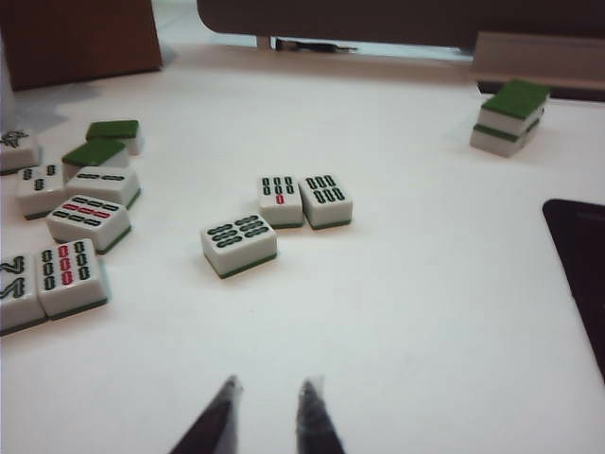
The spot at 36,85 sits 536 millimeters from the camera.
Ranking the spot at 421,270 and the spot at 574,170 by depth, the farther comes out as the spot at 574,170.
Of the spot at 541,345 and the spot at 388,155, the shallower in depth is the spot at 541,345.
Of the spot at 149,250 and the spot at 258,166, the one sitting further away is the spot at 258,166.
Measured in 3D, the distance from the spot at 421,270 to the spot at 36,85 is 525 millimeters.
